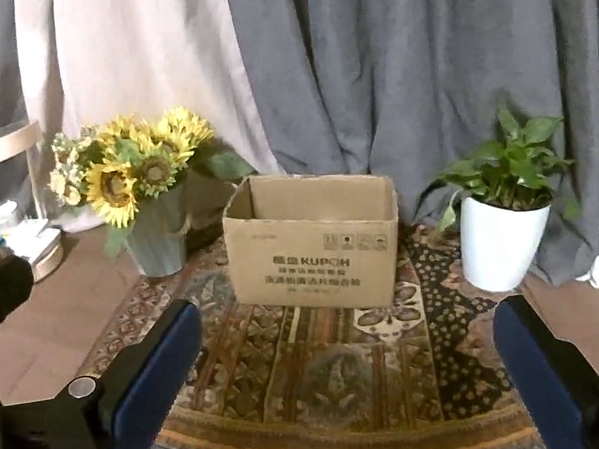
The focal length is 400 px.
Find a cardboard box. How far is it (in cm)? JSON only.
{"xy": [305, 240], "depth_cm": 51.5}
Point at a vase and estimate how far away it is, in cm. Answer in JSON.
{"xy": [155, 240], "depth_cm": 58.9}
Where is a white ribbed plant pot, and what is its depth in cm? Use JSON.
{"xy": [497, 240], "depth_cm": 54.2}
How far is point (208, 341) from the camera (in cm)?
50.2
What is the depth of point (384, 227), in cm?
50.2
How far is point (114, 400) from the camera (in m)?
0.066
